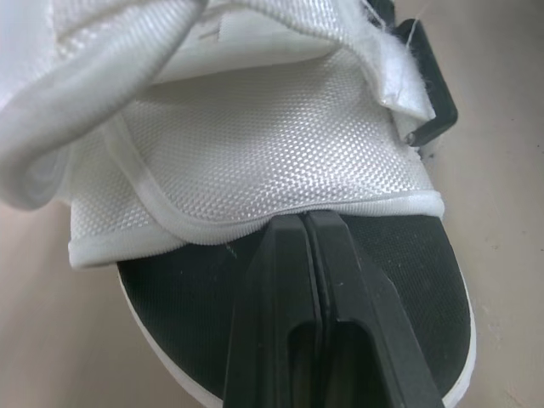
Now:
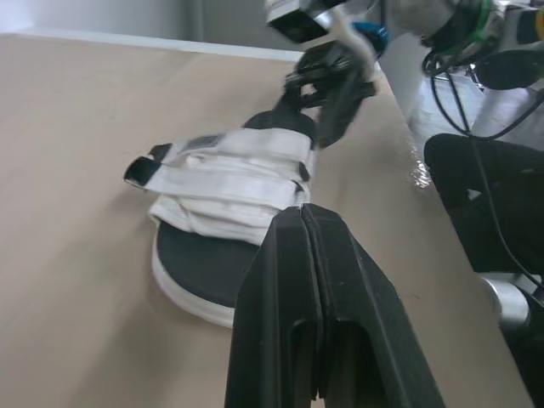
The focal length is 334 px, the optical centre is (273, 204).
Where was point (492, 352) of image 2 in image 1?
out of view
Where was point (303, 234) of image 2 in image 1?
on the gripper
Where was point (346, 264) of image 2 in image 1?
on the gripper
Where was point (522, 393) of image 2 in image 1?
out of view
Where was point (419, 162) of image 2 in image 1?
out of view
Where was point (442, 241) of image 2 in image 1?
out of view
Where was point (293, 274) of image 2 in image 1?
on the gripper
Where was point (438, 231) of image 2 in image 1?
out of view
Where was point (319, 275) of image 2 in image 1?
on the gripper
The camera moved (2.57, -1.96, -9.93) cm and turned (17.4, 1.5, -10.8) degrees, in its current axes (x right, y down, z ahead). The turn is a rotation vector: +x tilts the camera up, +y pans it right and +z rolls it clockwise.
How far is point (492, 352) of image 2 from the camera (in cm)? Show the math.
Same point in image 1: out of view, so can't triangulate
Depth by eye ≈ 20.4 cm
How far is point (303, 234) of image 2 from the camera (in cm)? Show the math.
Same point in image 1: it moves with the camera, so can't triangulate
Depth by eye ≈ 7.3 cm
